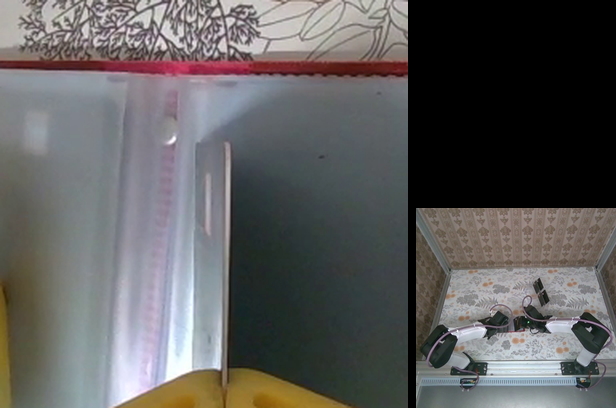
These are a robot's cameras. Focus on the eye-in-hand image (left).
Give me the range from the camera to point column 340, row 18. Answer in millimeters. No need to be exact. Just the number. Answer: 121
Estimate how far from the lens point column 304, row 64 is. Answer in millimeters. No need to be exact. Just the number. Answer: 124
How much extra depth does point column 97, row 340 have over point column 277, row 144, in millimeters? No need to be exact. Just the number. Answer: 32
Find the real distance, not the image one, between point column 272, row 312 and point column 97, row 340. Answer in millimeters. No need to be exact. Just the number. Answer: 52
